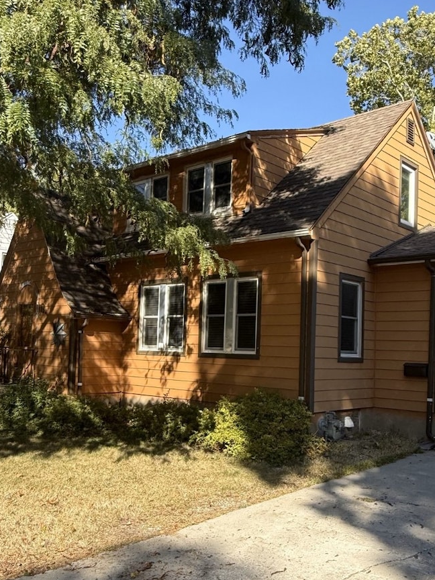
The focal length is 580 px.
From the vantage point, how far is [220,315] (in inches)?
478

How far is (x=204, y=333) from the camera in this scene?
1232 cm

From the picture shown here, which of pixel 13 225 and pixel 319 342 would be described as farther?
pixel 13 225

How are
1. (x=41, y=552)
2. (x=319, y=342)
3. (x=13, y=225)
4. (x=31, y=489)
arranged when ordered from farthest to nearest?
(x=13, y=225) → (x=319, y=342) → (x=31, y=489) → (x=41, y=552)

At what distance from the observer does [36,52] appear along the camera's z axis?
5.96 metres

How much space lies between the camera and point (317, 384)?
10347 mm

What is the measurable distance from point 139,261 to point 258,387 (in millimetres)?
3384

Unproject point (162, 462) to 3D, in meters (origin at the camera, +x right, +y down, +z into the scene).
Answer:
(-0.86, 2.73, 9.10)

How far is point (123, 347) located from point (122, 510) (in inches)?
320

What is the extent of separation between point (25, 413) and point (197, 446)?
4649 millimetres

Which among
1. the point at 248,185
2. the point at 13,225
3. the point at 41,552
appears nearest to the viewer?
the point at 41,552

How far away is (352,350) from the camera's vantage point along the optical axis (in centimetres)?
1153

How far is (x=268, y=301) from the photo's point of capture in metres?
11.1

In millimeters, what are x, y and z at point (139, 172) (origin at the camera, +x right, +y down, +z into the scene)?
(-1980, -3008, 15201)

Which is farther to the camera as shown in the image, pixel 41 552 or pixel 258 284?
pixel 258 284

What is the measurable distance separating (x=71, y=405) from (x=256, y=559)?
8.12 metres

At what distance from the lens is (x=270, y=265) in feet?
36.6

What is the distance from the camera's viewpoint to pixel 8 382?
50.5 feet

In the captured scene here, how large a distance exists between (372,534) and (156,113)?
5.14m

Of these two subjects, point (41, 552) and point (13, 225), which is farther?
point (13, 225)

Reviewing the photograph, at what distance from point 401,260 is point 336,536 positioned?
711 centimetres

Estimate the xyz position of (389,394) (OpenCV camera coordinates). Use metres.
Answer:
(3.53, 2.14, 11.69)

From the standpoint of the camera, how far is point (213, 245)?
10204 mm
